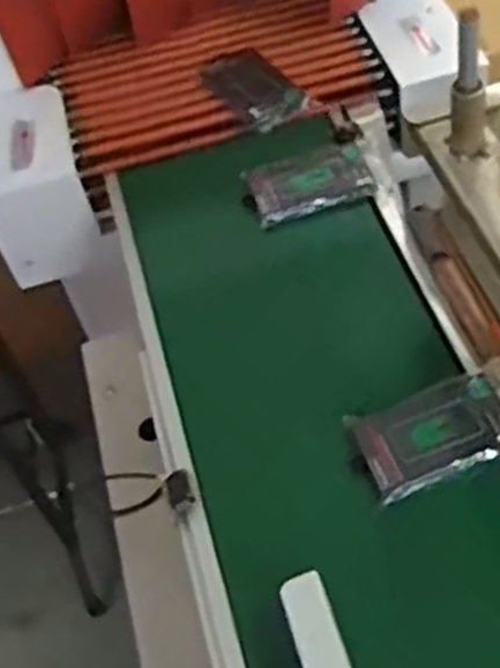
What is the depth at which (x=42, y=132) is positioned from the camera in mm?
1138

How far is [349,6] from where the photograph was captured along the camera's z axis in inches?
45.36

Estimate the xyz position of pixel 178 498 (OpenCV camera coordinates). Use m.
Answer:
(-0.059, 0.140, 0.775)

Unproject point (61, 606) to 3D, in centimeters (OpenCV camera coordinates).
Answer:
(-32.7, 47.8, 163.2)

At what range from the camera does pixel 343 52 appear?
114.6 cm

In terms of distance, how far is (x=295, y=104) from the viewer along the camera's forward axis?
1.080 meters

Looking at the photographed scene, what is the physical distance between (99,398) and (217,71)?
0.447 m

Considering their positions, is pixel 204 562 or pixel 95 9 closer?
pixel 204 562

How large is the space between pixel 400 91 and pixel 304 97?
0.120m

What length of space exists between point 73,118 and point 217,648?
27.76 inches

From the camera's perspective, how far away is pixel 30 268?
3.847ft

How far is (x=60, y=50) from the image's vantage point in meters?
1.140

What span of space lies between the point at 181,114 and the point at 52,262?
0.254m

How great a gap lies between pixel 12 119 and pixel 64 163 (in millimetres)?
135

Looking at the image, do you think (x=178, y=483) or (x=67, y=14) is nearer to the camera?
(x=178, y=483)

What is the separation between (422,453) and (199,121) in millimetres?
555

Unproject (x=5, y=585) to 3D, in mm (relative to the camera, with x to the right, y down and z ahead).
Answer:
(-417, 432, 1607)

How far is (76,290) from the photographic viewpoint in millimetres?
1213

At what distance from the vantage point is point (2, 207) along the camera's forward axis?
3.587ft

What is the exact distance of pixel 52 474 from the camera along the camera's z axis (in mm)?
1589
